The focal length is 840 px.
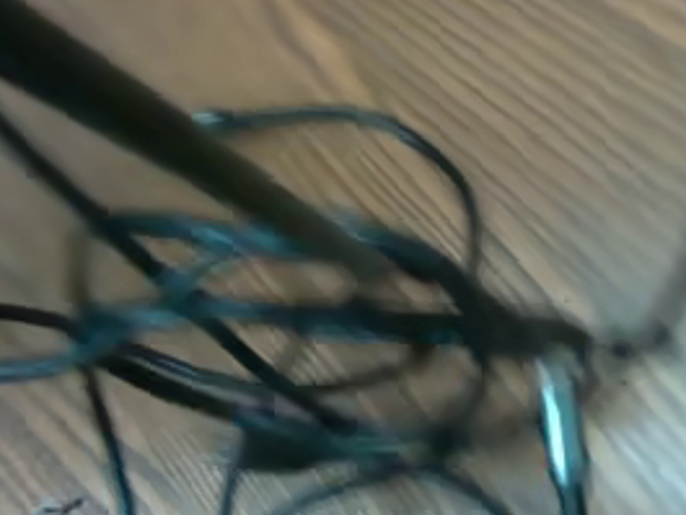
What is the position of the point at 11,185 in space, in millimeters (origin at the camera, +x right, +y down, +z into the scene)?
(-144, -32, 387)

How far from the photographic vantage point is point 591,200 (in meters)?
0.308

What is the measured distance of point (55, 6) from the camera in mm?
411

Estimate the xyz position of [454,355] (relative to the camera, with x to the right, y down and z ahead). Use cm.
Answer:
(4.2, 3.6, 30.6)

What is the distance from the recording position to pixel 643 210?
0.986 feet

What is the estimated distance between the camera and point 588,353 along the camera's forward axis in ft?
0.957

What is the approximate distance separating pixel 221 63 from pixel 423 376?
16.6cm

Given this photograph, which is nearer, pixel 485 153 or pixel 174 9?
pixel 485 153

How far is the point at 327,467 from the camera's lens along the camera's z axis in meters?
0.307

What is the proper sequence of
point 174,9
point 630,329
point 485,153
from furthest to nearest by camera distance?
point 174,9 → point 485,153 → point 630,329

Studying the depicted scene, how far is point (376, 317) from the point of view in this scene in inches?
12.56

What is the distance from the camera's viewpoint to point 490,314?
1.005 ft

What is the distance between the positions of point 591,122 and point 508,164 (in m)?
0.036

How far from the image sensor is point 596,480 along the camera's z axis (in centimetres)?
27.9

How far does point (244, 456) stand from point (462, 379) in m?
0.086

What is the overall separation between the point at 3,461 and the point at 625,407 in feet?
0.793

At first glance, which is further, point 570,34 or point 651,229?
point 570,34

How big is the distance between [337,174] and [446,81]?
58 mm

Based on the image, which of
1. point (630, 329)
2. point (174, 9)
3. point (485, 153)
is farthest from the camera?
point (174, 9)

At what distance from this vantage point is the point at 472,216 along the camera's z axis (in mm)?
319

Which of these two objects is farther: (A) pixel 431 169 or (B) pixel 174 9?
(B) pixel 174 9

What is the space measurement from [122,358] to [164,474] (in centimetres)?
5.1

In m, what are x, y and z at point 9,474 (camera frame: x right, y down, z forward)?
(-0.130, 0.086, 0.345)
